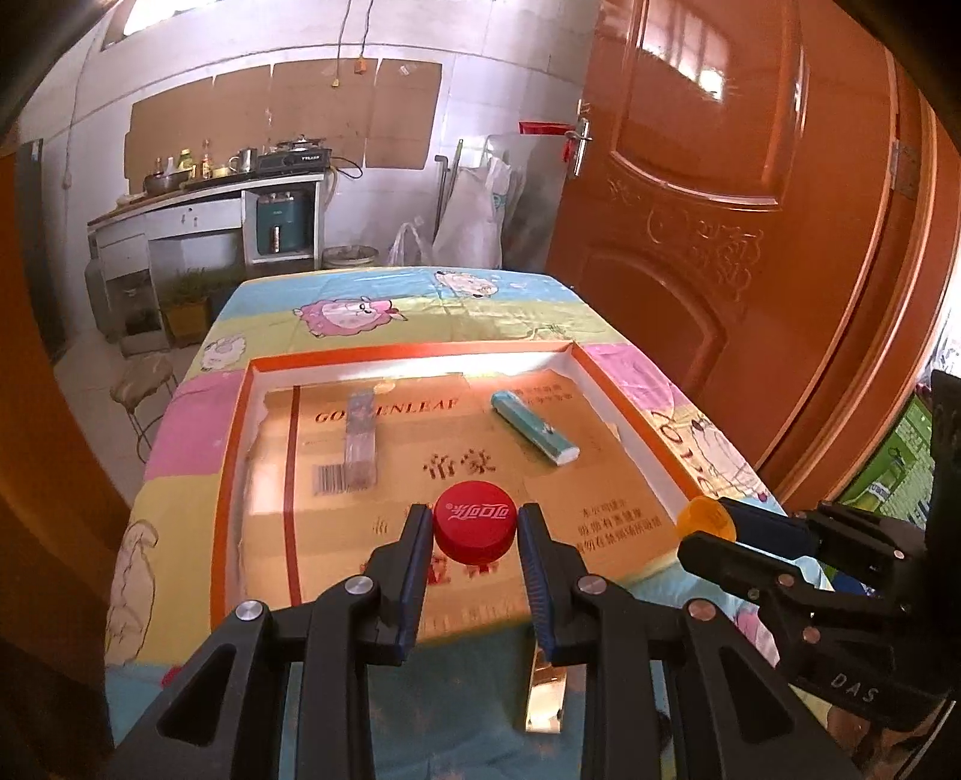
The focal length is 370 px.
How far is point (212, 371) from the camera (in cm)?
28.5
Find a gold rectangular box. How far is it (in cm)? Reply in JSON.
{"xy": [543, 696], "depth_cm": 13.2}
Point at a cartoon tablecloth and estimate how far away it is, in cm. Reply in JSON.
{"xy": [360, 306], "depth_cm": 42.2}
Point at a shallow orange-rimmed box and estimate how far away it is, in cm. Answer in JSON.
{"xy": [237, 433], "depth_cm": 20.8}
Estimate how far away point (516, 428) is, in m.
0.279
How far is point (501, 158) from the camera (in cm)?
169.0
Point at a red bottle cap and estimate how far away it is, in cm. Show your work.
Pixel: (474, 521)
Endpoints: (455, 562), (492, 483)
Apparent size = √((492 - 455)² + (562 - 483)²) = 87 px
Real size ≈ 3.1 cm
Distance from the camera = focal length · real size / apparent size = 370 · 3.1 / 87 = 13.2 cm
